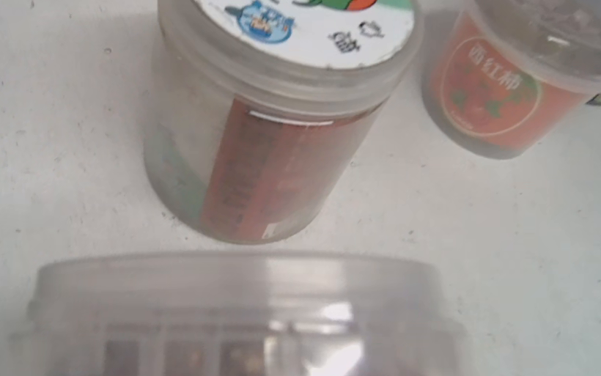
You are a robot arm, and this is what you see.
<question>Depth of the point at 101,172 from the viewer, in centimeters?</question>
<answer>around 18.7 cm</answer>
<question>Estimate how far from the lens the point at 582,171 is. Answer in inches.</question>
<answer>around 11.5 in</answer>
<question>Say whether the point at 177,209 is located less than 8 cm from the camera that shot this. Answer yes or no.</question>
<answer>no</answer>
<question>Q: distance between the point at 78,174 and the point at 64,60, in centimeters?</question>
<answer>around 6.2 cm</answer>
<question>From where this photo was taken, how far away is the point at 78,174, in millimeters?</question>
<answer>around 183 mm</answer>
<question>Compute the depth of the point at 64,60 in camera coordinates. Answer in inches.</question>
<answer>around 8.3 in</answer>
